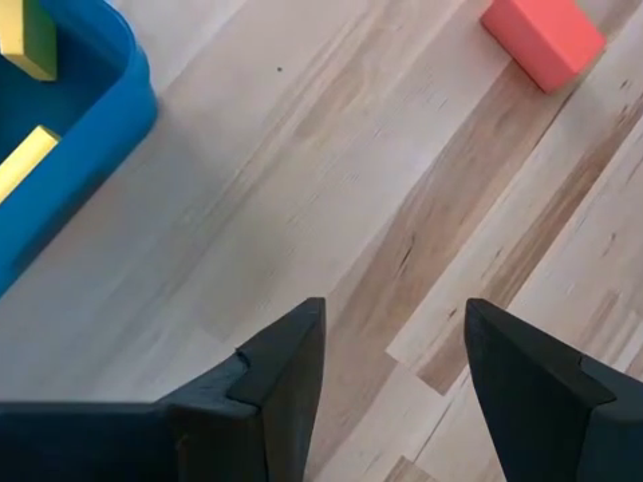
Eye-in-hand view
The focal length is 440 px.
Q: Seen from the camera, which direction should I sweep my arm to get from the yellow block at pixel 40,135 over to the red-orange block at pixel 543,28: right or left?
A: Right.
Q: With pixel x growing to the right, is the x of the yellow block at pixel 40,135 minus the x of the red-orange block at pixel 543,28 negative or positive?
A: Negative.
